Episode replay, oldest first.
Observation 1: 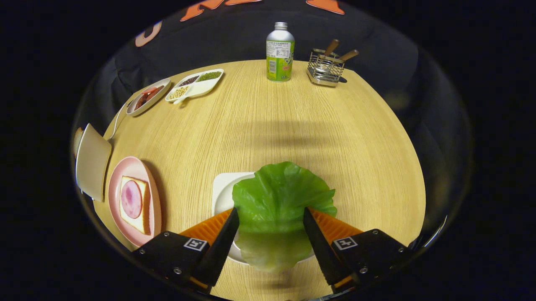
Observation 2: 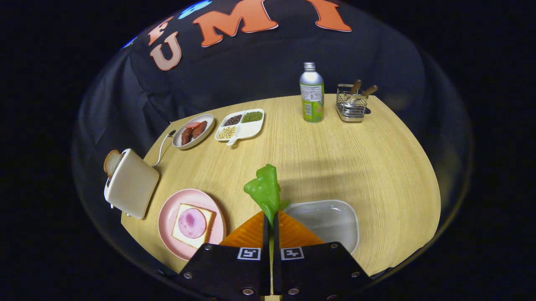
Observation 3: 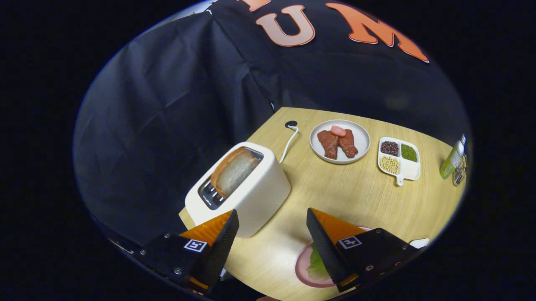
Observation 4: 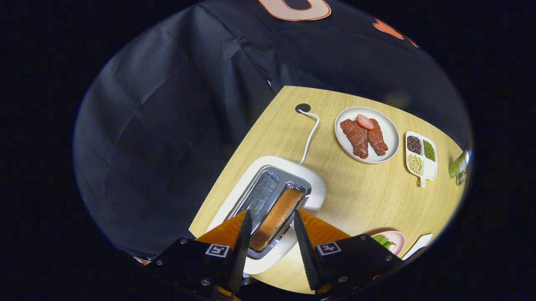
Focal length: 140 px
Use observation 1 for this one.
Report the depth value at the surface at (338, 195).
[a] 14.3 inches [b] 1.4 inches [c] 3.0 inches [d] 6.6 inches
[d]

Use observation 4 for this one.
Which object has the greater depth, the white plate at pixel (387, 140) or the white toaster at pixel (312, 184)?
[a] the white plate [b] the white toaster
[a]

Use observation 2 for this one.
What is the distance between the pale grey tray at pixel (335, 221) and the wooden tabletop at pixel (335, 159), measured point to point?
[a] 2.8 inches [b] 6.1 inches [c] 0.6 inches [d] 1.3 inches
[b]

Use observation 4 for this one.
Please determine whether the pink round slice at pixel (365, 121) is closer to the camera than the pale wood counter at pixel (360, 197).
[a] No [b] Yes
[a]

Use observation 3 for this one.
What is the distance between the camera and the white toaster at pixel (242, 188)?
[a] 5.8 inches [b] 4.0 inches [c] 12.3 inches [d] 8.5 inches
[d]

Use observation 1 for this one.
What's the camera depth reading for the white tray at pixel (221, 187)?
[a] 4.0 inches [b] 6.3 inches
[b]

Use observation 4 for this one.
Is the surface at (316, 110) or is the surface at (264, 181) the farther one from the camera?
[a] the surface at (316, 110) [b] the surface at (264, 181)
[a]

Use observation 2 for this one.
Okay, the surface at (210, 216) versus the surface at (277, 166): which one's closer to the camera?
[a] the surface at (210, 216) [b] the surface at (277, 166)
[a]

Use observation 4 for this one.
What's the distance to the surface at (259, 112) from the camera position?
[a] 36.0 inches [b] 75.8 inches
[a]

